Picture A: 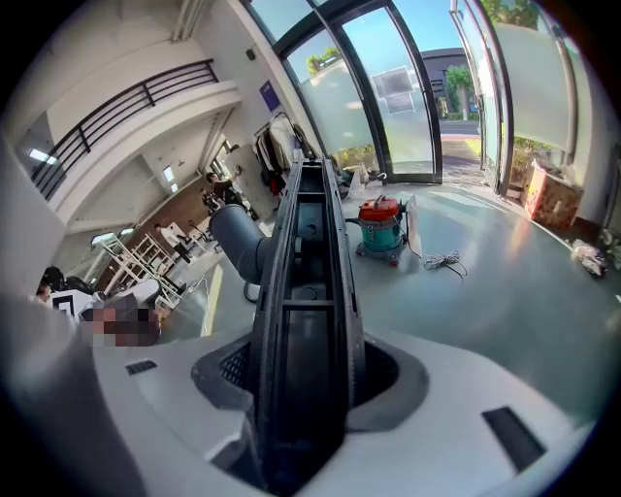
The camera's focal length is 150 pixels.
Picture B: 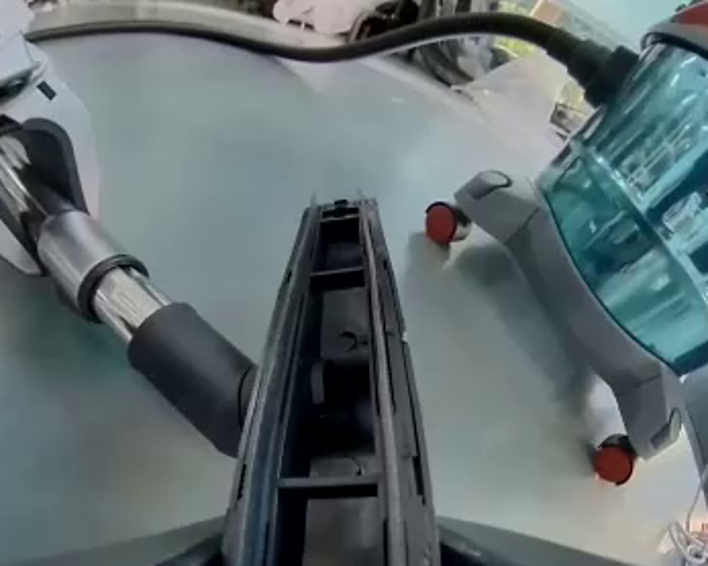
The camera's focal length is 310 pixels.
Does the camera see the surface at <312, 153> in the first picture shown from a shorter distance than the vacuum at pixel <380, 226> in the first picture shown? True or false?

false

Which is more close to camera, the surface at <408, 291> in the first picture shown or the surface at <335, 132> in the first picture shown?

the surface at <408, 291> in the first picture shown

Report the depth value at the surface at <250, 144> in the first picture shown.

8.6 feet

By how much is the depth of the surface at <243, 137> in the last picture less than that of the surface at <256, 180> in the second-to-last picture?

8.4 feet

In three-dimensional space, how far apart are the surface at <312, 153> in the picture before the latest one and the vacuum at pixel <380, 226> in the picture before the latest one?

5.2 feet

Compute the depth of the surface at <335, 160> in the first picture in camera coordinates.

7.7 feet

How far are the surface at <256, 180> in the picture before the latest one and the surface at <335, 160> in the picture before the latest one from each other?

5.7 feet

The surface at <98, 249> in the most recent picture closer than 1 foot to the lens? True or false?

true

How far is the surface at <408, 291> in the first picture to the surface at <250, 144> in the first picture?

12.1 feet

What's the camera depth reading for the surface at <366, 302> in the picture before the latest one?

3.0 feet

